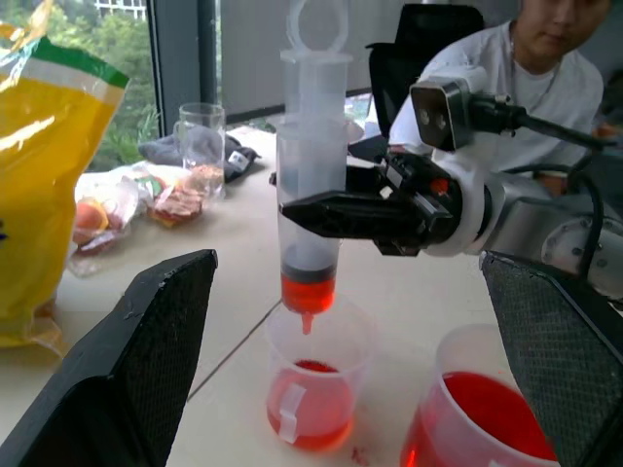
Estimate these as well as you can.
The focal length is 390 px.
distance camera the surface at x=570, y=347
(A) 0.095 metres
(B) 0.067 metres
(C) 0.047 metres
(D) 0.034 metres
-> (B)
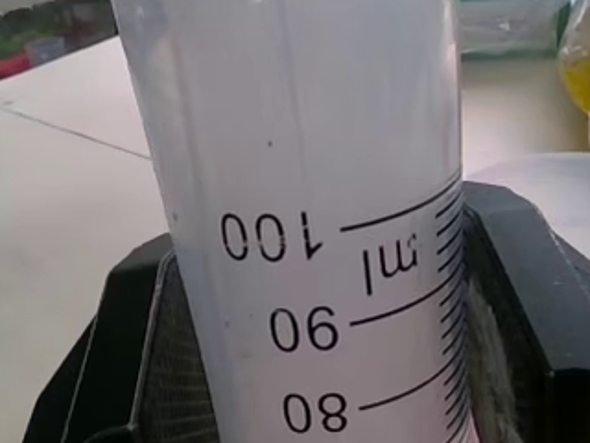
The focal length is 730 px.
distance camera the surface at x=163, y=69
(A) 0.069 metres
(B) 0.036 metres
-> (A)
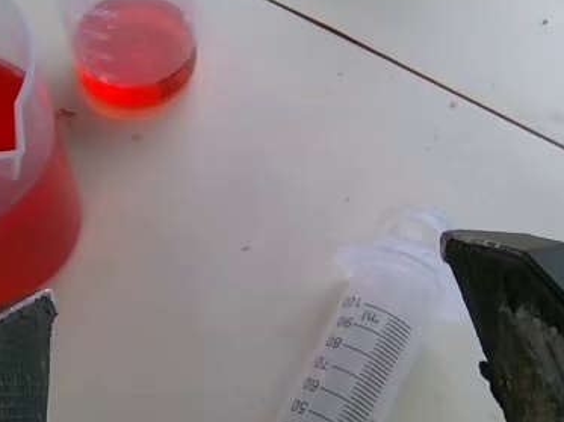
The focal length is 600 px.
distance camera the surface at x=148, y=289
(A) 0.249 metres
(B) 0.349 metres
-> (A)
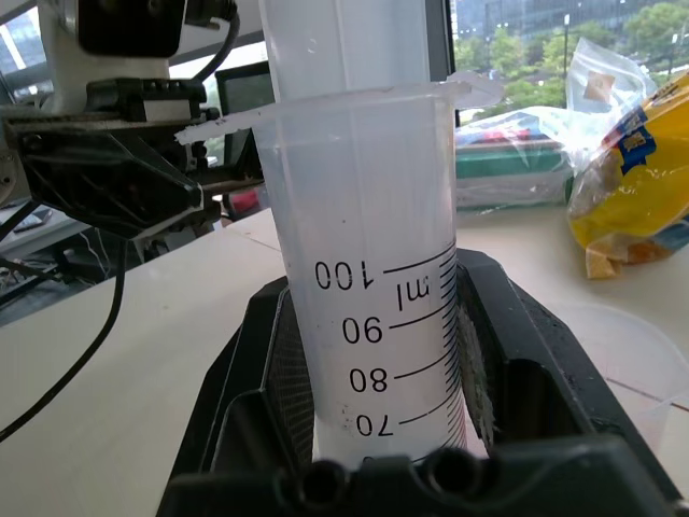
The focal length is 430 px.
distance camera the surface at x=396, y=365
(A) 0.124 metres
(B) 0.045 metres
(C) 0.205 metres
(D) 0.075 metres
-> (D)
